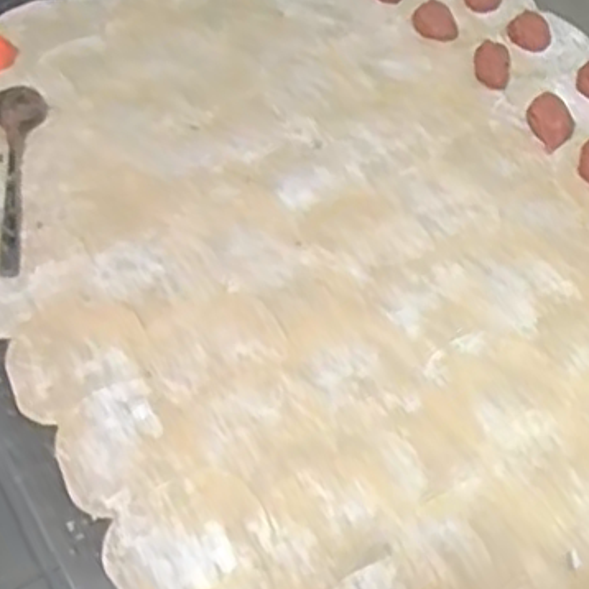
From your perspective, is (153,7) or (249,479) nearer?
(249,479)

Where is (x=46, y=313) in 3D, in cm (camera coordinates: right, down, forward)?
(-15.8, 1.1, 63.1)

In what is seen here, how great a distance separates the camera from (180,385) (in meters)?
0.59

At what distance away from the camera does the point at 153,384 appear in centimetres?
58.8

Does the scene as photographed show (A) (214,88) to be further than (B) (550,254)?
Yes

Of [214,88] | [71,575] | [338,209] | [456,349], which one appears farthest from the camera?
[214,88]

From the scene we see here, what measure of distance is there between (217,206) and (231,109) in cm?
10.1

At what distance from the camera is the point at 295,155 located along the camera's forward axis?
0.69 metres

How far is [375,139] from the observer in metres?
0.69

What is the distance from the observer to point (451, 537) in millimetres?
527

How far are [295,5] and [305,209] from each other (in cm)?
21.0

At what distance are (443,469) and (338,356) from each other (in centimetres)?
9.6

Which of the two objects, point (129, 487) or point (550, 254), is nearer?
point (129, 487)

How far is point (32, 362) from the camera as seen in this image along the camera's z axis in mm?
611

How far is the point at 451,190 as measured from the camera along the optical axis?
672 millimetres

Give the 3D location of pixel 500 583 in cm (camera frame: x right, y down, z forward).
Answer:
(11.0, 15.3, 51.1)

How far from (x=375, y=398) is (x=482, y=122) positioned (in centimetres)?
24.8

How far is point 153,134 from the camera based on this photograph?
70.0 centimetres

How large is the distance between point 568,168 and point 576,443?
0.22m

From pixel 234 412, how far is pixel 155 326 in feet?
0.25

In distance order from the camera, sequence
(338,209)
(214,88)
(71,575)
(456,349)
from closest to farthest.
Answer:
(71,575)
(456,349)
(338,209)
(214,88)

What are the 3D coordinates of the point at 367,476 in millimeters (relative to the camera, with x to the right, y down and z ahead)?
(42, 103, 550)

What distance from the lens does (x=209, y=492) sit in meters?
0.55
